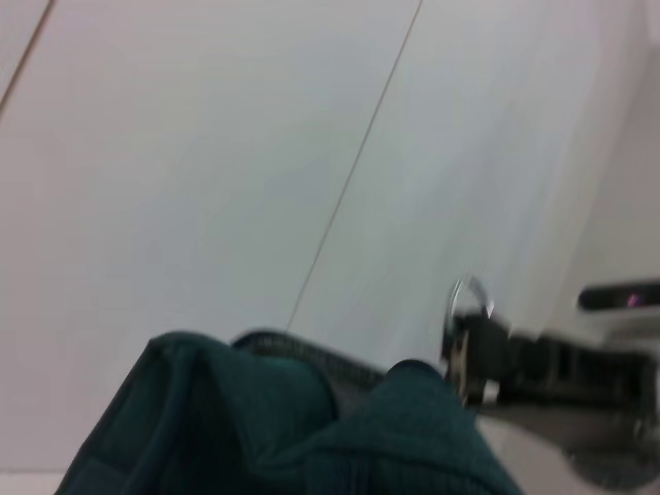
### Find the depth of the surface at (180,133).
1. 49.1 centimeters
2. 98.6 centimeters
1.

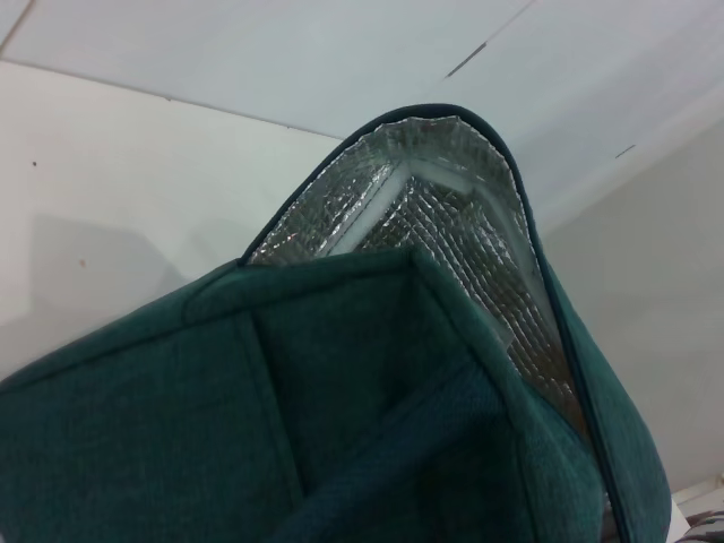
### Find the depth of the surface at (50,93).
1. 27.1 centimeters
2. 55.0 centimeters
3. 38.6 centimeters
3.

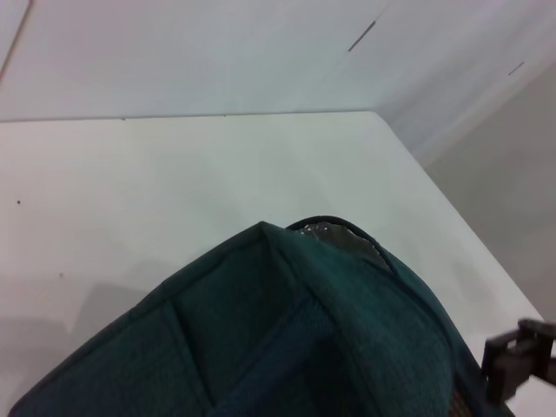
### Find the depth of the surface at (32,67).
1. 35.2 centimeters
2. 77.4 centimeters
1.

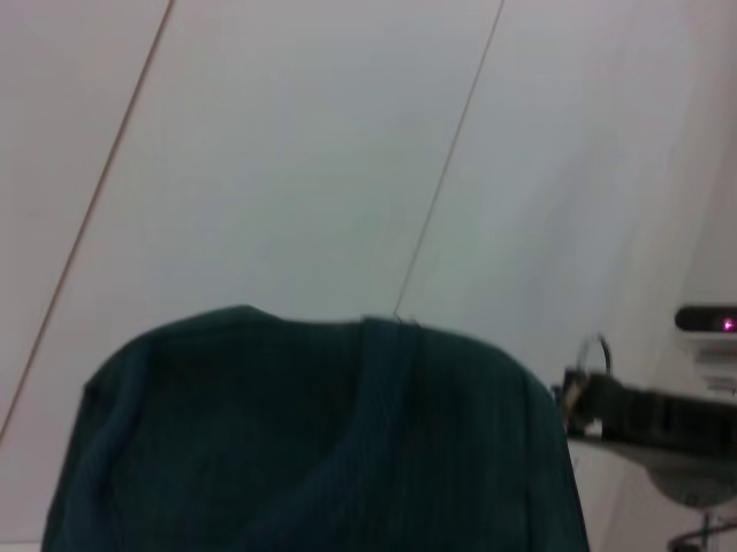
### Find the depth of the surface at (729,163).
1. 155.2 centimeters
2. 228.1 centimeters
1.

